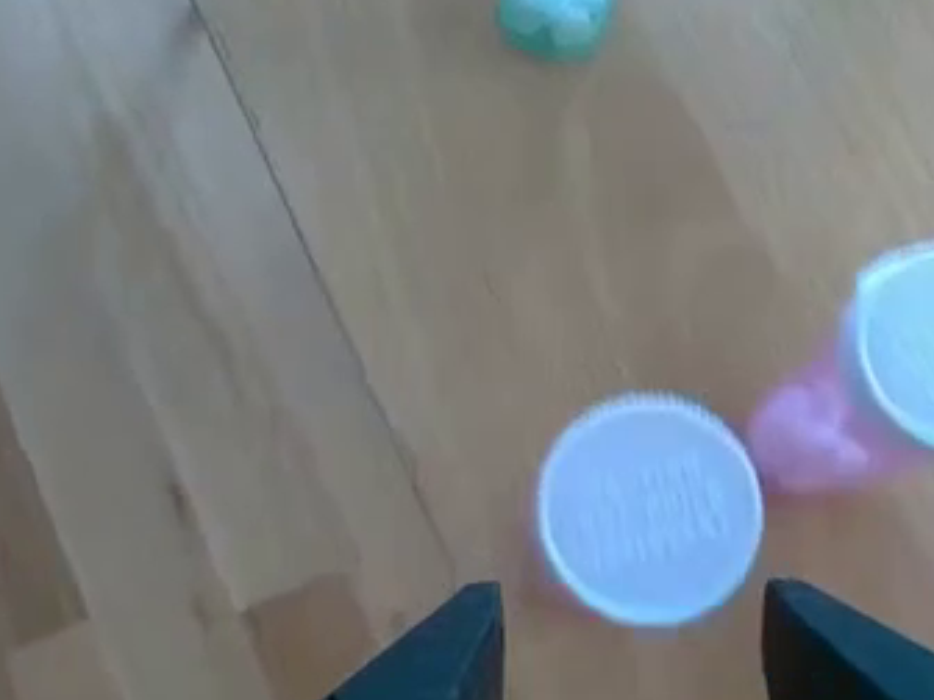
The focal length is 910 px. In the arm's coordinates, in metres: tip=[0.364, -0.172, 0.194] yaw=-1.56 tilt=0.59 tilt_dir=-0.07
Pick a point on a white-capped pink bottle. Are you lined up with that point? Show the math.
White-capped pink bottle: at (649, 506)
Going straight down, the gripper lands at: (649, 615)
Error right in the picture: about 0.000 m
Error up in the picture: about 0.014 m
Picture right, in the arm's axes = (cos(yaw), sin(yaw)) = (cos(-1.56), sin(-1.56)) = (0.011, -1.000)
Picture up, in the arm's axes = (-sin(yaw), cos(yaw)) = (1.000, 0.011)
Move = error right * picture right + error up * picture up = 0.000 * (0.011, -1.000) + 0.014 * (1.000, 0.011) = (0.014, 0.000) m
Target = tip + move = (0.364, -0.172) + (0.014, 0.000) = (0.378, -0.172) m
Length of the move = sqrt(0.014^2 + 0.000^2) = 0.014 m
Lined up (within 0.02 m)? 0.014 < 0.02, so yes
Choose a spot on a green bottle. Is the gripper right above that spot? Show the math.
Green bottle: at (551, 4)
Going straight down, the gripper lands at: (649, 615)
Error right in the picture: about -0.011 m
Error up in the picture: about 0.118 m
Picture right, in the arm's axes = (cos(yaw), sin(yaw)) = (cos(-1.56), sin(-1.56)) = (0.011, -1.000)
Picture up, in the arm's axes = (-sin(yaw), cos(yaw)) = (1.000, 0.011)
Move = error right * picture right + error up * picture up = -0.011 * (0.011, -1.000) + 0.118 * (1.000, 0.011) = (0.118, 0.012) m
Target = tip + move = (0.364, -0.172) + (0.118, 0.012) = (0.482, -0.160) m
Length of the move = sqrt(0.118^2 + 0.012^2) = 0.119 m
Lined up (within 0.02 m)? 0.119 >= 0.02, so no
